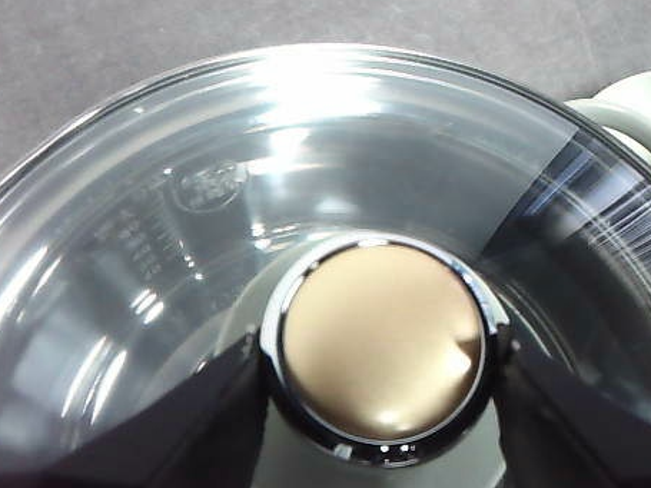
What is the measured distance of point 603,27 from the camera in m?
0.425

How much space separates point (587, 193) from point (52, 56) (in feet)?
1.060

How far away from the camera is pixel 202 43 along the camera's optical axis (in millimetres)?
403

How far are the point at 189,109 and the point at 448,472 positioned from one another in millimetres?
141

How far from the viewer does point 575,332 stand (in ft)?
0.723

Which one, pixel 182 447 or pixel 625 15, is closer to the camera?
pixel 182 447

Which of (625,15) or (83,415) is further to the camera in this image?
(625,15)

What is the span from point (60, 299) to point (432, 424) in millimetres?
140

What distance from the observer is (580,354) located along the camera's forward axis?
0.221 m

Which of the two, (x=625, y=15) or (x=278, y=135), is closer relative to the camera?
(x=278, y=135)

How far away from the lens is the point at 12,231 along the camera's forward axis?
19.9 centimetres

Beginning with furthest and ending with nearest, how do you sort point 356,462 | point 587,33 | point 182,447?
point 587,33
point 356,462
point 182,447

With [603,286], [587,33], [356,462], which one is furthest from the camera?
[587,33]

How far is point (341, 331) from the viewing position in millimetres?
120

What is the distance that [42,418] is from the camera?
204 mm

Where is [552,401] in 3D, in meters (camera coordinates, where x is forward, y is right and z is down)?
(0.095, 0.034, 0.023)

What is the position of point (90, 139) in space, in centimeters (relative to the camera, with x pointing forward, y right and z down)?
(20.7, -7.2, -3.3)

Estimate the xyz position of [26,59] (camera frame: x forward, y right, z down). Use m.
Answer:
(0.393, -0.174, -0.108)

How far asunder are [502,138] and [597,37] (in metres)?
0.260

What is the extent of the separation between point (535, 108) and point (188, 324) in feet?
0.459

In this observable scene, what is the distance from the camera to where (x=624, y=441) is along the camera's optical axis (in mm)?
83

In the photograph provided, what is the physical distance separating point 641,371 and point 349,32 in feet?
0.944

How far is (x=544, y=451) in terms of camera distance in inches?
3.76
